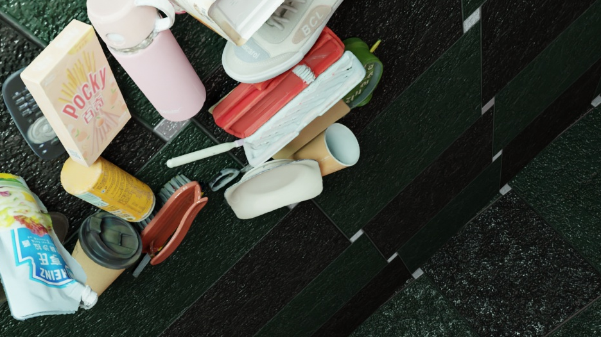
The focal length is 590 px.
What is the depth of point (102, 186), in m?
0.74
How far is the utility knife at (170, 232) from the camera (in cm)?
98.1
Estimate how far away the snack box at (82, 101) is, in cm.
63.6
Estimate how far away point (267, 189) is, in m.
0.98
